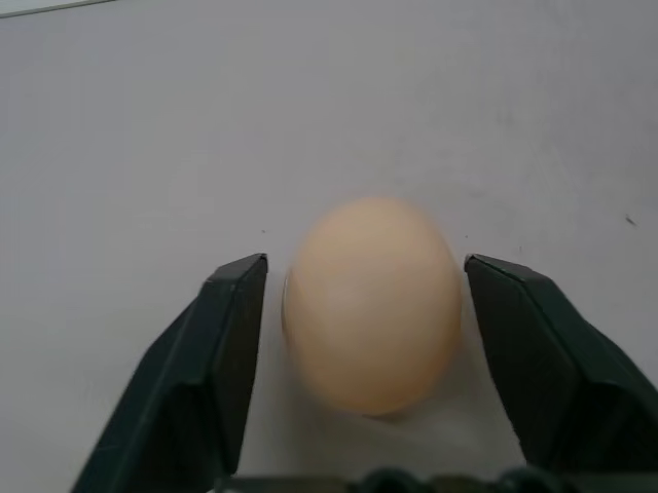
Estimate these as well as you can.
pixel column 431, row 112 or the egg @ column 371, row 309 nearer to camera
egg @ column 371, row 309
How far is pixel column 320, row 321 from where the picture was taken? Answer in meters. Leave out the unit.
0.08
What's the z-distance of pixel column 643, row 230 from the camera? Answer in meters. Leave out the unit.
0.11
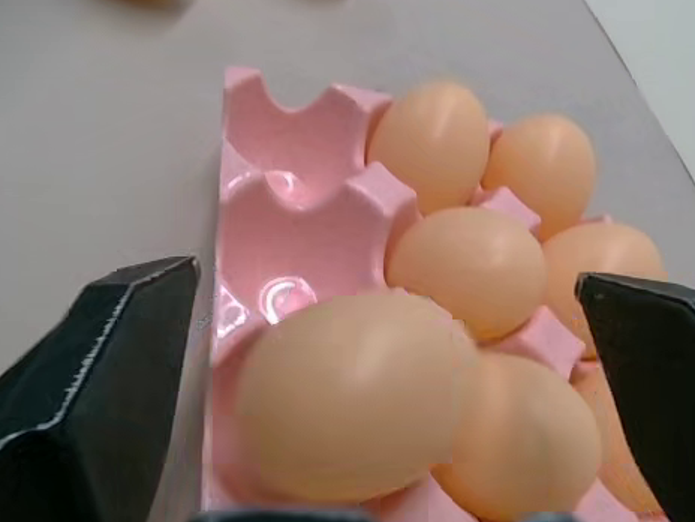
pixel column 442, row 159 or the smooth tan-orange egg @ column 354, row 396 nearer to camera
smooth tan-orange egg @ column 354, row 396
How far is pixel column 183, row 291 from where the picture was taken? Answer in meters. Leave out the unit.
0.09
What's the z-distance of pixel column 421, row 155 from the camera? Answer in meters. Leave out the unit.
0.18
